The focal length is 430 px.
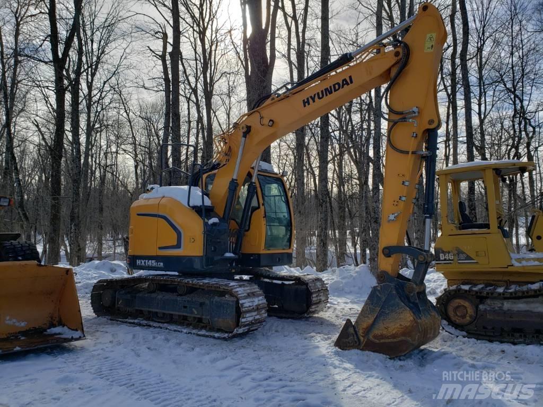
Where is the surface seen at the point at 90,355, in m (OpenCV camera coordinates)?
(-2.21, 1.86, 5.21)

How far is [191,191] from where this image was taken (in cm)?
675

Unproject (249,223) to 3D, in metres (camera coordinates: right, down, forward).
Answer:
(-0.36, 0.34, 7.06)

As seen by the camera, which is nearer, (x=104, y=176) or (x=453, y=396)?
(x=453, y=396)

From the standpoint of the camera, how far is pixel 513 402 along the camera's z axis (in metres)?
3.66

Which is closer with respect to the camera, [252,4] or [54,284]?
[54,284]

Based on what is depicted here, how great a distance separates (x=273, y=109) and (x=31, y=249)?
4176 millimetres

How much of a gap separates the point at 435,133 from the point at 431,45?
1064 millimetres

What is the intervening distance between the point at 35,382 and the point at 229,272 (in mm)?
3219

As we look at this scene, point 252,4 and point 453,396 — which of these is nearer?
point 453,396

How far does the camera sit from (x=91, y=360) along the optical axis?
500 cm

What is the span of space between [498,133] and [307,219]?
12559 millimetres

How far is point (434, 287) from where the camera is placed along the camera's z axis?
9430 millimetres

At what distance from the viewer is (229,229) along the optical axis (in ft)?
22.8

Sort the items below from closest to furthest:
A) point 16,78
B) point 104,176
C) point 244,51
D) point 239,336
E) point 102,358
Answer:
point 102,358
point 239,336
point 244,51
point 16,78
point 104,176

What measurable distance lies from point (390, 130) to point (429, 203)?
1.06m

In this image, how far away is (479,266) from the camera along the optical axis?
6.44 m

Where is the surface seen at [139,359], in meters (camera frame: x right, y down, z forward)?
(-1.57, 1.85, 5.07)

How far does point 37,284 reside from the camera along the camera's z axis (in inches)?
221

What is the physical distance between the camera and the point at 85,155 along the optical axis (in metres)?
23.2

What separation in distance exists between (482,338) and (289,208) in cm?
353

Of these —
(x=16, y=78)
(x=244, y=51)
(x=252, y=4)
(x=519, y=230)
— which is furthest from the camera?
(x=519, y=230)

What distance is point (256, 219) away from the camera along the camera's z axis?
7000 mm
